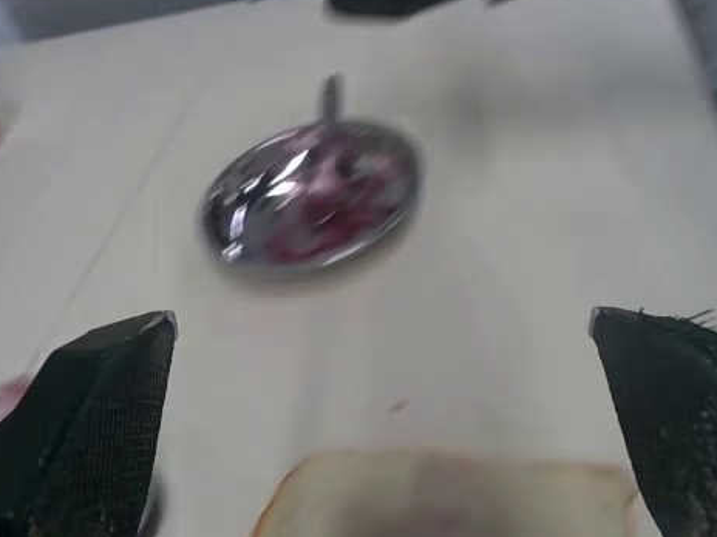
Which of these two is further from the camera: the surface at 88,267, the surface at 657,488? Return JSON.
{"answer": "surface at 88,267"}

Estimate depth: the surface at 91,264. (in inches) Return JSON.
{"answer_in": 16.2}

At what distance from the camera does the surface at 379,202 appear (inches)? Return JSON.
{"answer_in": 14.6}

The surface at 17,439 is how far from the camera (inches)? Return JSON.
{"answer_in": 2.4}

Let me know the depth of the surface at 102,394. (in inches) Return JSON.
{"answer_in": 2.8}

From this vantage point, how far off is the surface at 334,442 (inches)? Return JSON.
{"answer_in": 10.7}

